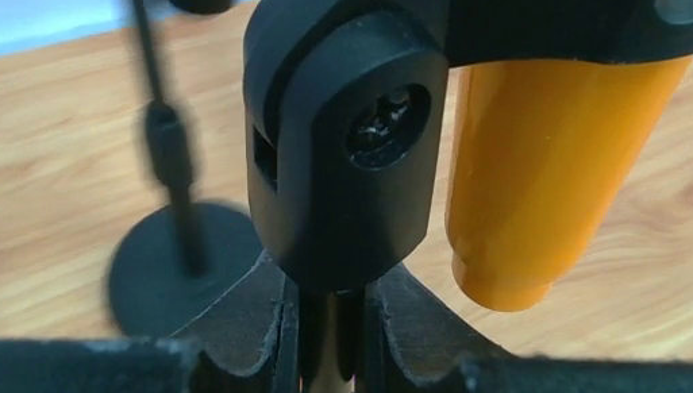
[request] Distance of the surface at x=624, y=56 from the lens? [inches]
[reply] 2.9 inches
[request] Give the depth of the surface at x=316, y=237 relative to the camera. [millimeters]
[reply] 78 millimeters
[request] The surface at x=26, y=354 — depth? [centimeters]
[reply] 3.4 centimeters
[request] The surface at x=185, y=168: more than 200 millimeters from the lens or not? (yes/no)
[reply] yes
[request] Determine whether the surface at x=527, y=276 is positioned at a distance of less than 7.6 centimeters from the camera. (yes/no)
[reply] no
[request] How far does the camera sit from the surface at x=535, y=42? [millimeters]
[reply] 72 millimeters
